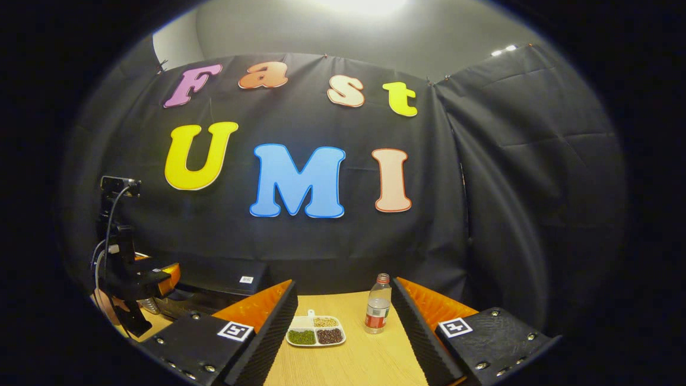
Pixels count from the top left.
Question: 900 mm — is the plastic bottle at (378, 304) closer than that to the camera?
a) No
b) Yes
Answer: b)

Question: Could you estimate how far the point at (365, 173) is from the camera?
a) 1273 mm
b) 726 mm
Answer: b)

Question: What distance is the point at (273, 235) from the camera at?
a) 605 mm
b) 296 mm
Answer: a)

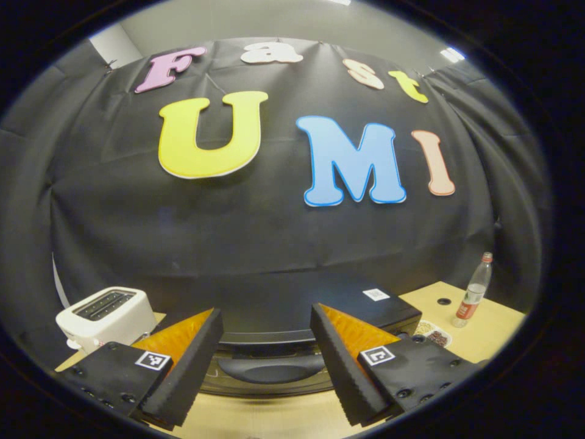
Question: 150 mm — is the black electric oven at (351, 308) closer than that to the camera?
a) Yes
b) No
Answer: b)

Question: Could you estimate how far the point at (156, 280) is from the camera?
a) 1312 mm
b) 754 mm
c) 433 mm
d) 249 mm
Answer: c)

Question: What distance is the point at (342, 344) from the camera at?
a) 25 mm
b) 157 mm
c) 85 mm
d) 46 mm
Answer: c)

